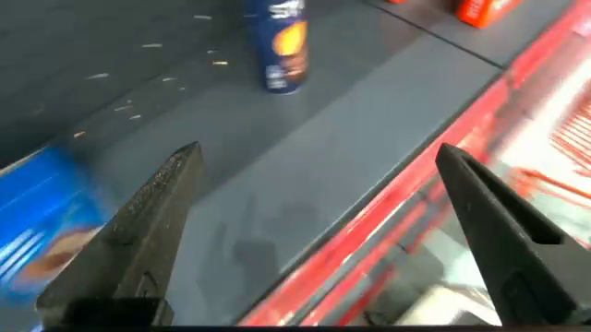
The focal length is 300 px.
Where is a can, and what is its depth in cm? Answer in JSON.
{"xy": [278, 19], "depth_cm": 31.7}
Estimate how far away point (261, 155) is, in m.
0.37
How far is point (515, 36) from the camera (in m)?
0.44
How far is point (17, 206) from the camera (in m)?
0.25
